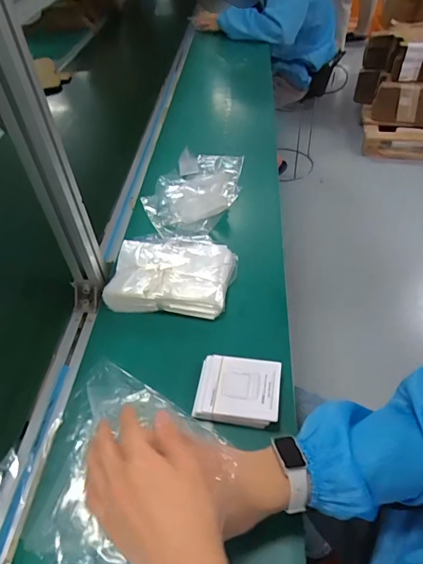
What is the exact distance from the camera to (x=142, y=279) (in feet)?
2.075

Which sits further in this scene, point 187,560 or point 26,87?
point 26,87

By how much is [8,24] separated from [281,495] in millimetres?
528

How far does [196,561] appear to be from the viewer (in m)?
0.276

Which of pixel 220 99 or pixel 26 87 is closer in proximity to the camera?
pixel 26 87

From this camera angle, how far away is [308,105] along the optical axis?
7.902ft

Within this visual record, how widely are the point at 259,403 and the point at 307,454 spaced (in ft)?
0.352

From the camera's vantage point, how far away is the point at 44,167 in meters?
0.498

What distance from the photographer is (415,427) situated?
1.322 feet

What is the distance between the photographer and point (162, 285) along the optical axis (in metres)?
0.623

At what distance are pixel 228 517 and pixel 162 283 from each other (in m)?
0.348

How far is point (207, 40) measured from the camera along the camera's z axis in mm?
1630

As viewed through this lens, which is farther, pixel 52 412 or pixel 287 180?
pixel 287 180

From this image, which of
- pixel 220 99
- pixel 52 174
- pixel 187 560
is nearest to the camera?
pixel 187 560

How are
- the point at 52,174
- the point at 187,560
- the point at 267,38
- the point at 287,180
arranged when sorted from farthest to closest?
the point at 287,180 → the point at 267,38 → the point at 52,174 → the point at 187,560

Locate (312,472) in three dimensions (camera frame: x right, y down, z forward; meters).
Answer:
(0.094, 0.177, 0.373)

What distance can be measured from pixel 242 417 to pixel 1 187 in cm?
77.9

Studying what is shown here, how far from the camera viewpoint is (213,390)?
0.507 meters

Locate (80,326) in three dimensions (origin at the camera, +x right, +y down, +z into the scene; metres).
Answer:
(-0.208, 0.071, 0.636)

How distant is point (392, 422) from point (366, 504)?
0.093m

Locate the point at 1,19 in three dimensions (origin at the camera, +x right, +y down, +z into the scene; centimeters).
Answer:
(-20.5, -25.6, 39.1)

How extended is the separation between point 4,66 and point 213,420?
45.6cm

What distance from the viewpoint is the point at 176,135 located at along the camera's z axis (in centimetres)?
151.2
